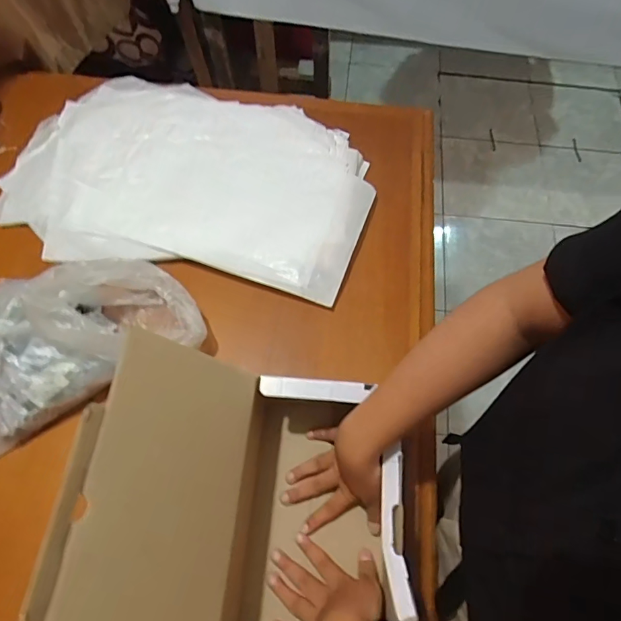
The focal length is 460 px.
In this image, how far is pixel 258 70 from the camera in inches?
63.84

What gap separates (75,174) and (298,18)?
670 millimetres

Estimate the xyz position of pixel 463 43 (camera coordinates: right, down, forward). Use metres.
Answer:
(0.367, -0.636, 1.079)

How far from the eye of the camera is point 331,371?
595 millimetres

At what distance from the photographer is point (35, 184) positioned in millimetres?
707

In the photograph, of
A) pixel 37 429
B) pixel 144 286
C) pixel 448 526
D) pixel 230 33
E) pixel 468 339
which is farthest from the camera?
pixel 230 33

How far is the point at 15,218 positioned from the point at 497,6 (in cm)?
99.7

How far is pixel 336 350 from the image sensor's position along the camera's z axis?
0.60 metres

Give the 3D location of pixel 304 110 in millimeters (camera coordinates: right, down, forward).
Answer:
(-7, -337, 782)

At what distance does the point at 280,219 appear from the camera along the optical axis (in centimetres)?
65.9

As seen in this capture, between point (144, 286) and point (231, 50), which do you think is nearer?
point (144, 286)

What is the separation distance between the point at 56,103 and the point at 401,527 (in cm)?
84.0

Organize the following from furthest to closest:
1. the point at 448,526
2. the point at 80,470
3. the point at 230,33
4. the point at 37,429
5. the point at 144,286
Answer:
the point at 230,33 > the point at 144,286 > the point at 37,429 > the point at 448,526 > the point at 80,470

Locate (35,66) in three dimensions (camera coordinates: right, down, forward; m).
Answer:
(-0.494, -0.442, 0.884)

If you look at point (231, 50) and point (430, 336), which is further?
point (231, 50)

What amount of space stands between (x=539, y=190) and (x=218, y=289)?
1568mm

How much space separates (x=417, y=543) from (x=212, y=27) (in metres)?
1.57

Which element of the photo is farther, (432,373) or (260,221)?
(260,221)

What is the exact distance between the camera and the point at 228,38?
1503 mm

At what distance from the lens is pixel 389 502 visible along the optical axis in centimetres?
42.5

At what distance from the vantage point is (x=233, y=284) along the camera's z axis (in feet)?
2.07

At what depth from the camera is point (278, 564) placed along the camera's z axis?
0.48 metres

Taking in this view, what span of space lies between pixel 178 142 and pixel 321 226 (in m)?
0.27
